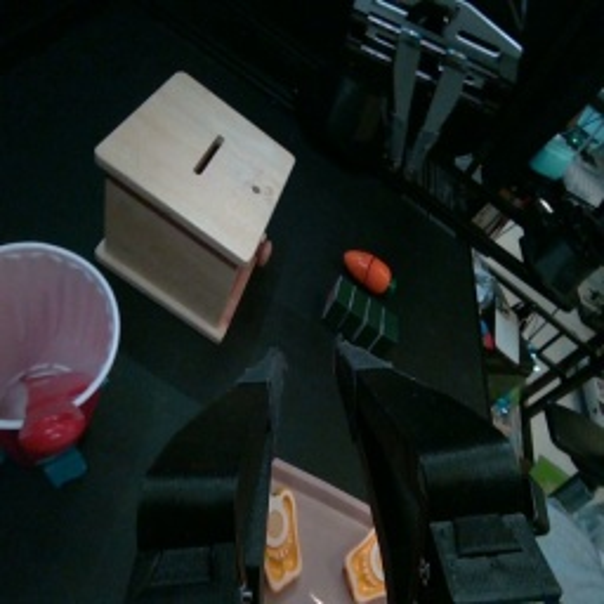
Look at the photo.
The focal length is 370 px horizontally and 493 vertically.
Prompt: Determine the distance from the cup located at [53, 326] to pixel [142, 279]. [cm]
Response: 9.1 cm

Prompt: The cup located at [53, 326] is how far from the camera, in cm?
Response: 27.6 cm

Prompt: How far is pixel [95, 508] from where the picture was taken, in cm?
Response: 26.7 cm

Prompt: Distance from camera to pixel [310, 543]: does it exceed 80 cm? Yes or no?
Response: No

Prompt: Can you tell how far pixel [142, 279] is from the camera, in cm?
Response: 35.4 cm

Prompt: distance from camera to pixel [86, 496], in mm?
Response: 267 mm

